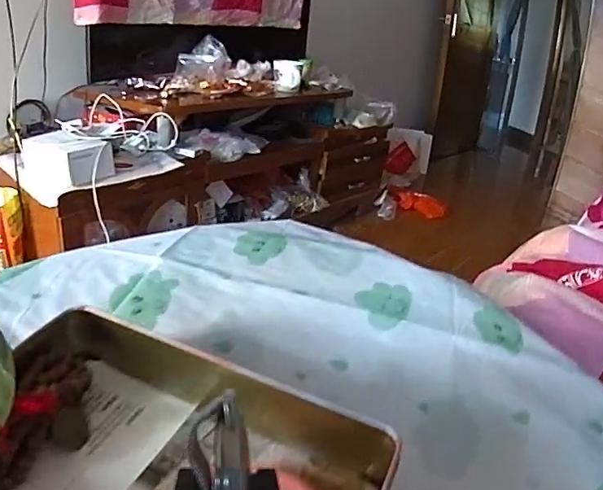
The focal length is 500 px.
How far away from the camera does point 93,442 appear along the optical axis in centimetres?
23.5

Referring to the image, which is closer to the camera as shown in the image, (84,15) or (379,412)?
(379,412)

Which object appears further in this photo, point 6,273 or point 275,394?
point 6,273

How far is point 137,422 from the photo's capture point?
253mm

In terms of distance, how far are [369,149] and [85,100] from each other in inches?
43.44

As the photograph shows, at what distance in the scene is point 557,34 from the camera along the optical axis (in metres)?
4.07

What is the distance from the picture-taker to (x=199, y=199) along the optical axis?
1.43 m

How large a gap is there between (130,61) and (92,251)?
120.3 cm

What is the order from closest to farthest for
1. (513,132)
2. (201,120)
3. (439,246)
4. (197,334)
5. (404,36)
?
(197,334), (201,120), (439,246), (404,36), (513,132)

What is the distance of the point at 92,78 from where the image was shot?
1336 mm

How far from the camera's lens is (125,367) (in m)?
0.28

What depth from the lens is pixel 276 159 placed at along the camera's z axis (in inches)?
63.28

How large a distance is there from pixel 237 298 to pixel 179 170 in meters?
0.94

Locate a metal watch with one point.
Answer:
(225, 454)

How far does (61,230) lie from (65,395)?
3.151 feet

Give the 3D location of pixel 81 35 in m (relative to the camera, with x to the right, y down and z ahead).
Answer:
(-0.631, -0.682, 1.343)

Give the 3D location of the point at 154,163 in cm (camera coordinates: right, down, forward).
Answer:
(-36.1, -21.6, 121.4)

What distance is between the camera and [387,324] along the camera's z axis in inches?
14.26
